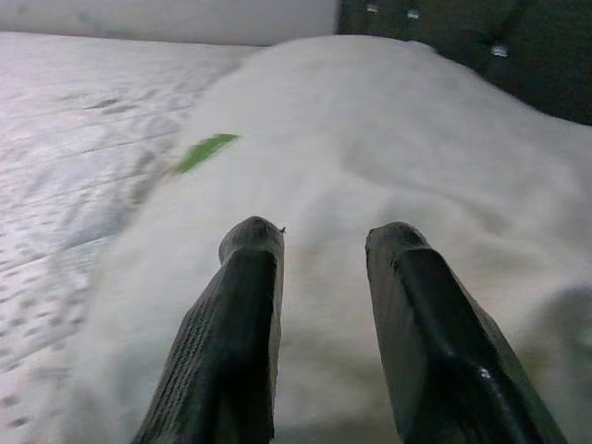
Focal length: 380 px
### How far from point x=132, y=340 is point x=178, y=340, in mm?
From point x=178, y=340 to point x=132, y=340 it is 92 mm.

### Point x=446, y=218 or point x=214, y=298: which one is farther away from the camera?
Between point x=446, y=218 and point x=214, y=298, the more distant from the lens is point x=446, y=218.

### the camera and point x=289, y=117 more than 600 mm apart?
no

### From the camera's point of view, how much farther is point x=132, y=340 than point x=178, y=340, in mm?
Measured from the camera, point x=132, y=340 sits behind point x=178, y=340 by 77 mm.

